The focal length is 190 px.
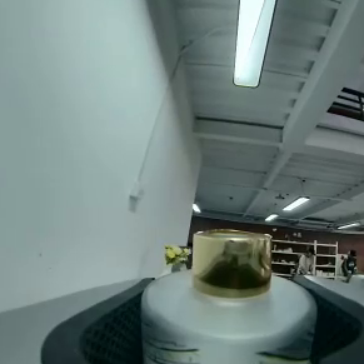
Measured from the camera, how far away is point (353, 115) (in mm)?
1910

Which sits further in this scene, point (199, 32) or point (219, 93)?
point (219, 93)

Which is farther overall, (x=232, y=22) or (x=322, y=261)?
(x=322, y=261)

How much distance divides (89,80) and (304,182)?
12.663 ft

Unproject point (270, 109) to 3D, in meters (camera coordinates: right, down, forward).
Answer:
(0.927, -0.802, 1.813)

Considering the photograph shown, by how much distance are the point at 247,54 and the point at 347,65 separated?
28.56 inches

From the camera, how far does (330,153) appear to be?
5.932ft

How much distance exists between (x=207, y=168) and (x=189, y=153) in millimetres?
1484

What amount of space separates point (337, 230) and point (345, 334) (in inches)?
238.79

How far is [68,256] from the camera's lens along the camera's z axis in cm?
63.7

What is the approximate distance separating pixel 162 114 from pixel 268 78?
101.2 cm

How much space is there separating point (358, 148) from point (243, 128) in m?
1.475

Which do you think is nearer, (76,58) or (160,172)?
(76,58)

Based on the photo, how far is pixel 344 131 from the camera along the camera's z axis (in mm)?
1732

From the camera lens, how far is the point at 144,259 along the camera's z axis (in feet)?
4.337

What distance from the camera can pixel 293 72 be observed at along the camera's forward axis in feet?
4.317

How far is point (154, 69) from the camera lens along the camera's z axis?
1074 millimetres

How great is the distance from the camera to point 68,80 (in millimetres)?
544

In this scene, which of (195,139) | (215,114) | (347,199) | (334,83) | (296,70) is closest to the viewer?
(334,83)

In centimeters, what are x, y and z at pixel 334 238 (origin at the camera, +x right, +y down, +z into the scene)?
(420.9, 160.7, 406.3)

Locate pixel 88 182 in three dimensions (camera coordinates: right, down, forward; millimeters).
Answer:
(-364, -1, 726)

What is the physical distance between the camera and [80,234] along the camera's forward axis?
0.702m

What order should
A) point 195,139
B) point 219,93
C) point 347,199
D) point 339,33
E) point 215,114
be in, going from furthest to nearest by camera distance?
point 347,199, point 195,139, point 215,114, point 219,93, point 339,33
